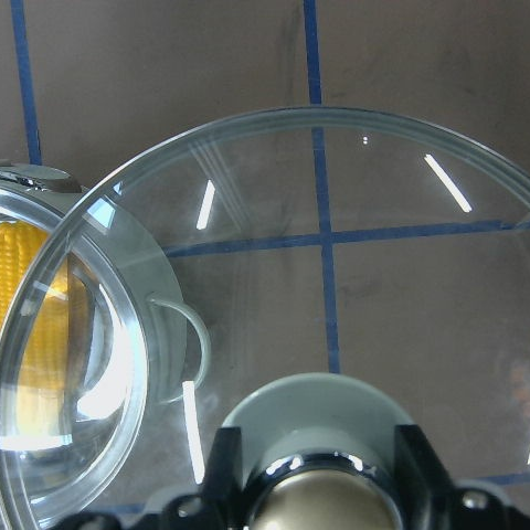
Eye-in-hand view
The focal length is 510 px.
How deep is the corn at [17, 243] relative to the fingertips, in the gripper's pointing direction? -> 19.7 centimeters
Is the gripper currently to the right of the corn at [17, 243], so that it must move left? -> yes
